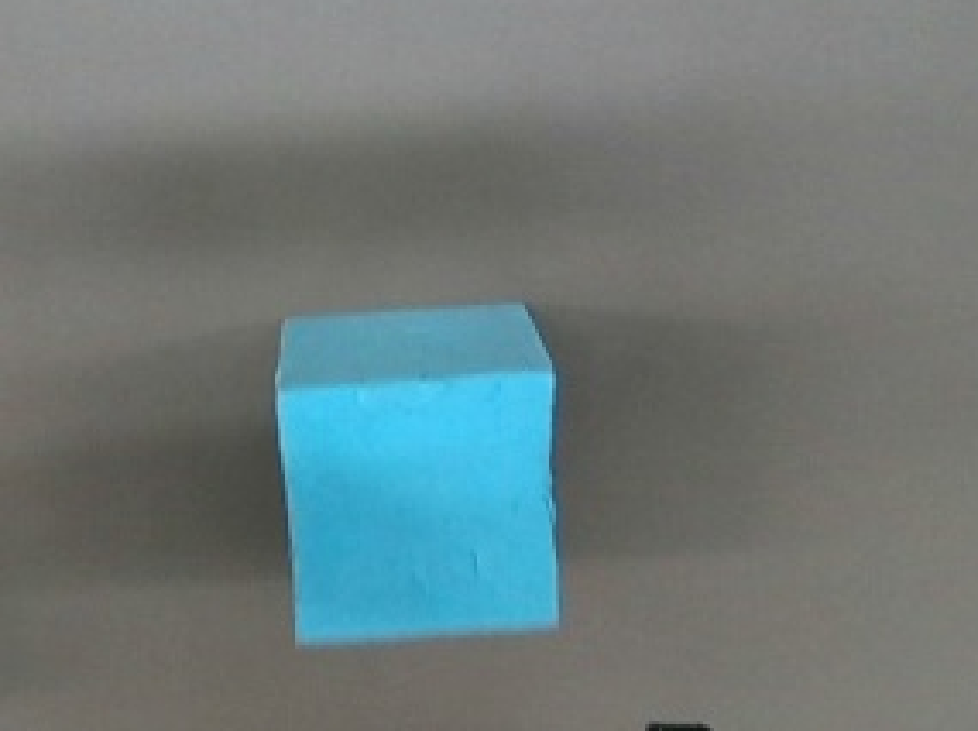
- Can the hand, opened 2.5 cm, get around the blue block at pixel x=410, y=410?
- No.
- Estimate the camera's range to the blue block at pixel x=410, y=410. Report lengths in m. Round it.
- 0.28 m.
